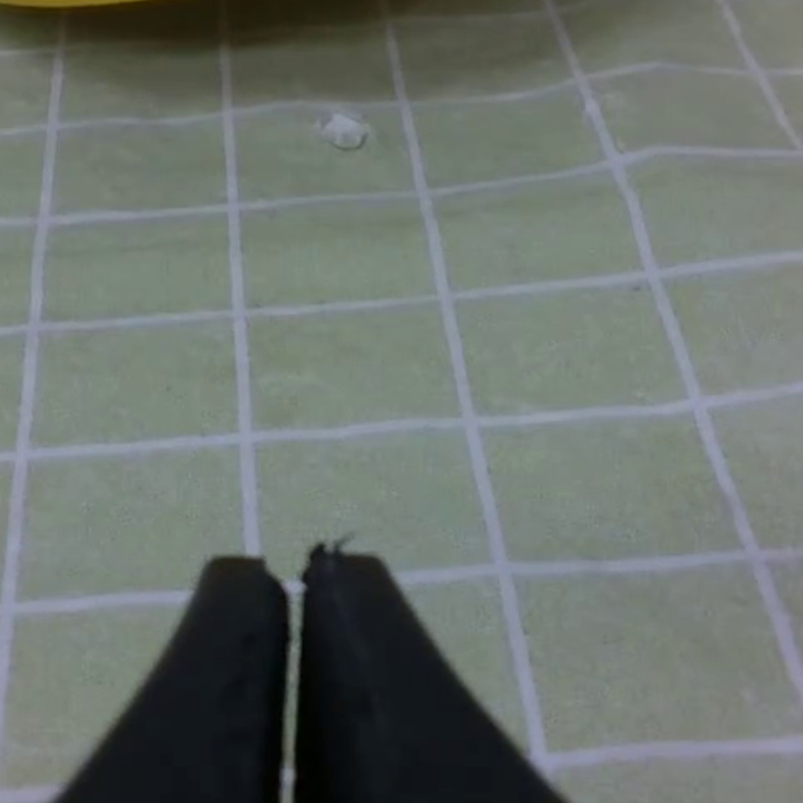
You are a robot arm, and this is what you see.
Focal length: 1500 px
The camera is 23 cm above the table.
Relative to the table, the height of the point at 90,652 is 0 cm.
